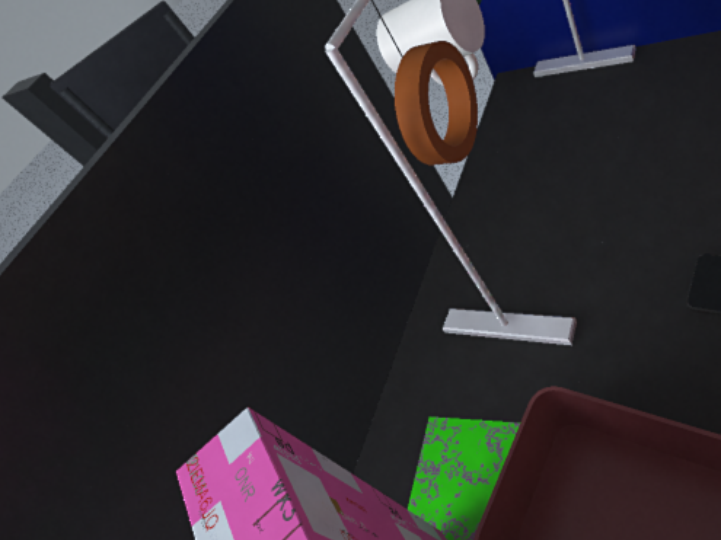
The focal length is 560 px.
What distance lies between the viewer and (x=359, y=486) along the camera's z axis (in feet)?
1.422

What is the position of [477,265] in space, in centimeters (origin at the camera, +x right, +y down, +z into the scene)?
(15.6, -0.6, 73.2)

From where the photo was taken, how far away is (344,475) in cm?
42.5

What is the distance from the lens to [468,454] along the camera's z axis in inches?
23.12

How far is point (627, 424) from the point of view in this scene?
1.547ft

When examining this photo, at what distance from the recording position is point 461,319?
0.680 meters

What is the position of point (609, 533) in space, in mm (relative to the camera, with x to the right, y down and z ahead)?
(216, 228, 473)

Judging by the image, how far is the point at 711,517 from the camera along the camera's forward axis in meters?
0.439

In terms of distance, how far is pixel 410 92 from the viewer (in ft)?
1.470

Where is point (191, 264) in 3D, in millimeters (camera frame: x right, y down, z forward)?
(-218, -9, 773)

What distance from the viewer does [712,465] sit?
17.64 inches

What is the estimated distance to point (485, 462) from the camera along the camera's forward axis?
1.878ft
